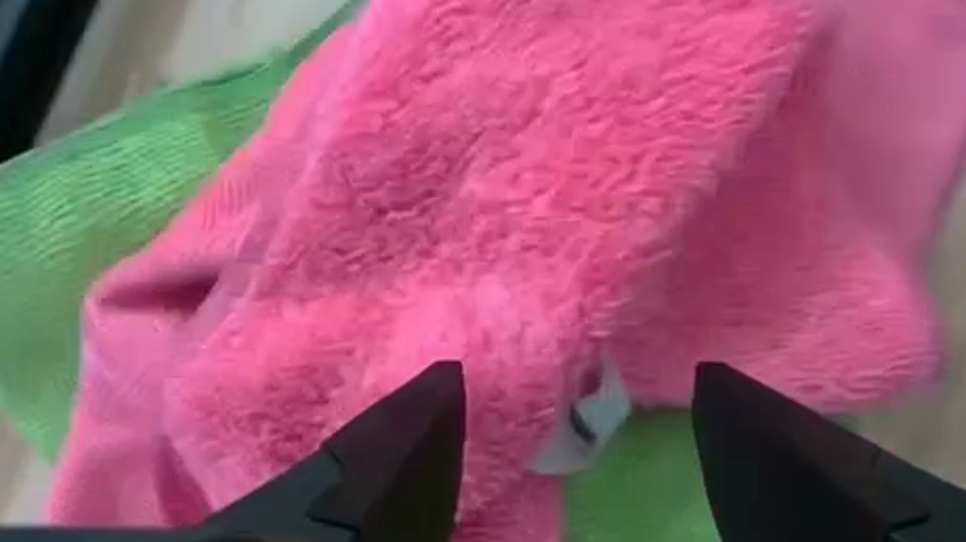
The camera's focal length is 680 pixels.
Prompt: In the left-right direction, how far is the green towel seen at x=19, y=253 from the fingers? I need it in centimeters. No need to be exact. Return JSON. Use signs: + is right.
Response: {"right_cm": -13}

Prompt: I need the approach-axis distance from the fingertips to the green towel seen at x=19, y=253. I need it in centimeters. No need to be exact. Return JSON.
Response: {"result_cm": 5}

